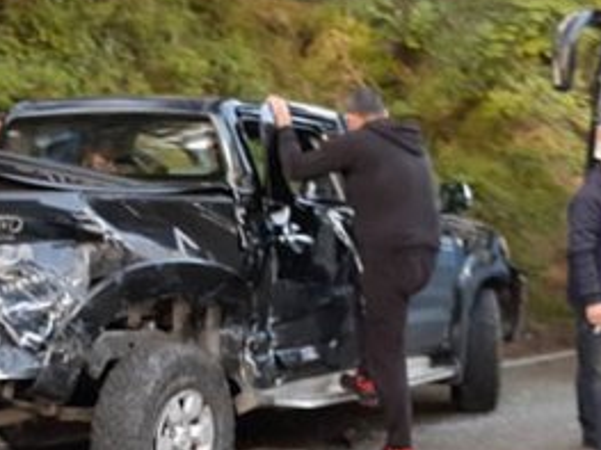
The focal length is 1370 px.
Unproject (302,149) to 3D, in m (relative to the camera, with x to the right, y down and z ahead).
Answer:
(0.01, -0.44, 8.11)

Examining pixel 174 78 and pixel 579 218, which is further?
pixel 174 78

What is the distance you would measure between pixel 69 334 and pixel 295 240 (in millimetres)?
1761

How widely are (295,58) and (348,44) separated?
685 millimetres

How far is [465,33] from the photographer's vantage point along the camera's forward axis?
15225mm

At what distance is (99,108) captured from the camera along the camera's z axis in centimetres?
777

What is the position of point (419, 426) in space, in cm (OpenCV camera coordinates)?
(78, 131, 893)

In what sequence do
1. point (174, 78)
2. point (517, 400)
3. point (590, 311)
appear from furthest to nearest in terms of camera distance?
point (174, 78), point (517, 400), point (590, 311)

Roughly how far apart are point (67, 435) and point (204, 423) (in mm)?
839

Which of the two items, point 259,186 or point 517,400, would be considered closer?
point 259,186

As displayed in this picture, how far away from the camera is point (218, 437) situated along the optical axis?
266 inches

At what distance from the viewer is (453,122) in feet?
54.3

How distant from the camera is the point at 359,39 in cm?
1629

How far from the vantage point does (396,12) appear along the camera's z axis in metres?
15.5

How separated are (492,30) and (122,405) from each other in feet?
32.4

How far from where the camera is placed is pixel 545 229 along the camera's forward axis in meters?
16.0

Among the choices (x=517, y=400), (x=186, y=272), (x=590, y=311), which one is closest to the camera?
(x=186, y=272)

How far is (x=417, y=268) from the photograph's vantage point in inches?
284

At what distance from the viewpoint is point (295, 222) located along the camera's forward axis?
7.55 m

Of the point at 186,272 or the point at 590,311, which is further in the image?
the point at 590,311

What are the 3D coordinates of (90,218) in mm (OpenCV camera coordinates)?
(-945, -30, 6222)

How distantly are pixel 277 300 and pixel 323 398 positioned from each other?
71 cm

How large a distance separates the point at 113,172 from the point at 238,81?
7417mm
